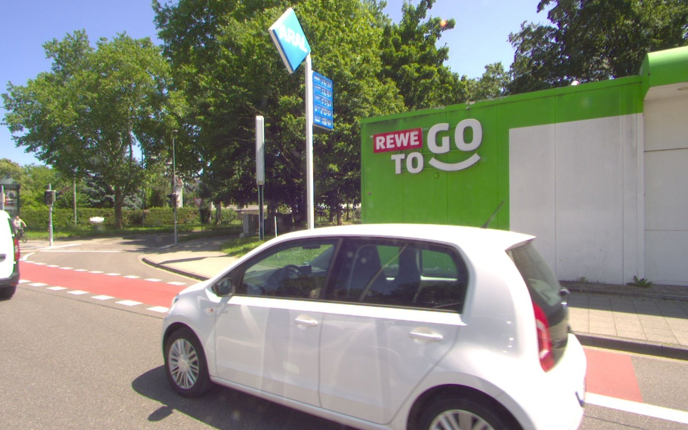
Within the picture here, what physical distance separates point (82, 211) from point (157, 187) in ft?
40.4

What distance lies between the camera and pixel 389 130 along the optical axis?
9.85 m

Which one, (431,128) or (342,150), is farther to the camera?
(342,150)

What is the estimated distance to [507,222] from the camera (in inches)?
332

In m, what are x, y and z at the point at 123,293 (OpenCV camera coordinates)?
(-4.65, 1.58, 8.13)

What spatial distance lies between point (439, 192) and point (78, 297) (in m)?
7.94

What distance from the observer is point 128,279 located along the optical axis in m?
9.82

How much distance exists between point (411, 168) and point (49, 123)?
133ft

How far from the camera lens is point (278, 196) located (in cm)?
2729

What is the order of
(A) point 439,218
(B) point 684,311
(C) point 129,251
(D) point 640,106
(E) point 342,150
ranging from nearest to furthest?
(B) point 684,311
(D) point 640,106
(A) point 439,218
(E) point 342,150
(C) point 129,251

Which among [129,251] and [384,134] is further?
[129,251]

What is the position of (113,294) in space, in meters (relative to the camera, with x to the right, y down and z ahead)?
(-4.68, 1.56, 7.84)

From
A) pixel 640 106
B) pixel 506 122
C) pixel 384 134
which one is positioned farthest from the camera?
pixel 384 134

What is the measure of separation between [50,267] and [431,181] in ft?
40.3

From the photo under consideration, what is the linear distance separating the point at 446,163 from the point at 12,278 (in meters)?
9.14

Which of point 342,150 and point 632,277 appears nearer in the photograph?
point 632,277

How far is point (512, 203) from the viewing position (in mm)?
8374

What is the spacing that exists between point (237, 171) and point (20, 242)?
15.2m

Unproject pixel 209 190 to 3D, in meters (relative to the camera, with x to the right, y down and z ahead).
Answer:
(-8.80, -1.54, 25.49)

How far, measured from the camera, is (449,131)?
9001 mm

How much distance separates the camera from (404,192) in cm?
965

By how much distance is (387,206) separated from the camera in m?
9.90

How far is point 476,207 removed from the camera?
875 cm
